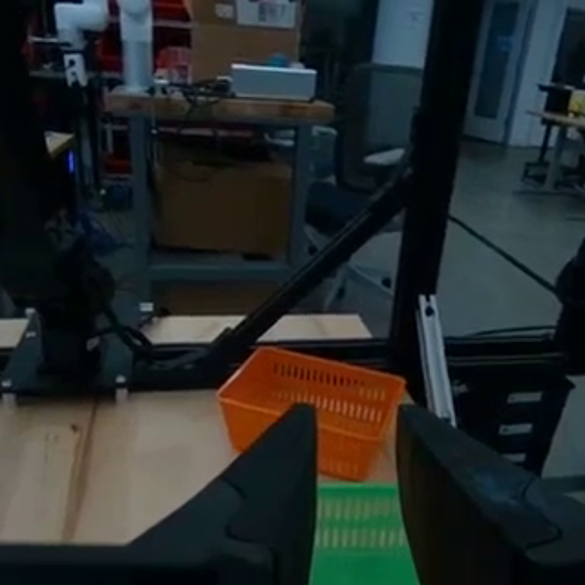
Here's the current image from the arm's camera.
- Say the depth of the green basket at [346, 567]. Measure in cm.
= 44.7
